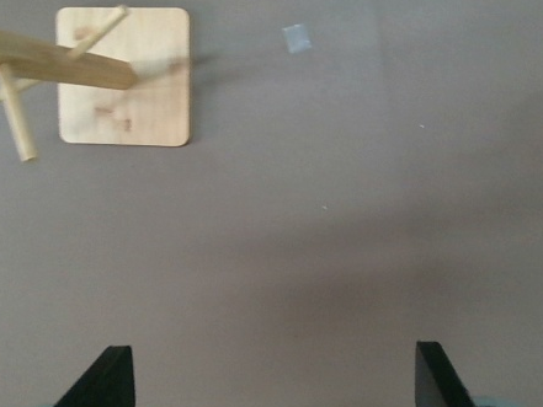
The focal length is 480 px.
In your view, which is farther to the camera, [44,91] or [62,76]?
[44,91]

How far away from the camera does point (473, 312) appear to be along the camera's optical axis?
21.65 inches

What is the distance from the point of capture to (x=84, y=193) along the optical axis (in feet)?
1.991

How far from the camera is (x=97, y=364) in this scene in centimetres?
14.3

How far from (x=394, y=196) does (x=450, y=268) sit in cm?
10.7

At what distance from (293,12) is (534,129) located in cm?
30.1

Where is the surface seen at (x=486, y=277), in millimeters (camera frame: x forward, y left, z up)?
(540, -250, -86)

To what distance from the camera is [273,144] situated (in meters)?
0.556

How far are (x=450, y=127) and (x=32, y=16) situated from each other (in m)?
0.511

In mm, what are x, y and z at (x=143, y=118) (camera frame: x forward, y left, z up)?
(569, 150, 101)

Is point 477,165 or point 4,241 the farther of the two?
point 4,241

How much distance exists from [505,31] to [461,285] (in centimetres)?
29.2

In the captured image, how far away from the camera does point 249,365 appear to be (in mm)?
608

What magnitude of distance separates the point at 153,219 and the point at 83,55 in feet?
0.710

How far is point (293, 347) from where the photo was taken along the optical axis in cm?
59.4

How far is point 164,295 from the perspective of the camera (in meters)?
0.611

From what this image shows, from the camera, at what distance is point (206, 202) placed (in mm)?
582

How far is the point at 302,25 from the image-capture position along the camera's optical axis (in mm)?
528

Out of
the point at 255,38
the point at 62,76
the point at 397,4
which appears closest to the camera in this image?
the point at 62,76

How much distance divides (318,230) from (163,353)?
25.5 centimetres

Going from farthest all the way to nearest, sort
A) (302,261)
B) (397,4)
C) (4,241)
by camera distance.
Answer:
1. (4,241)
2. (302,261)
3. (397,4)

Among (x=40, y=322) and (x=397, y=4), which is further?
(x=40, y=322)

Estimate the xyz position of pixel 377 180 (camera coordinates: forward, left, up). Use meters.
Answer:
(0.543, -0.122, 0.027)
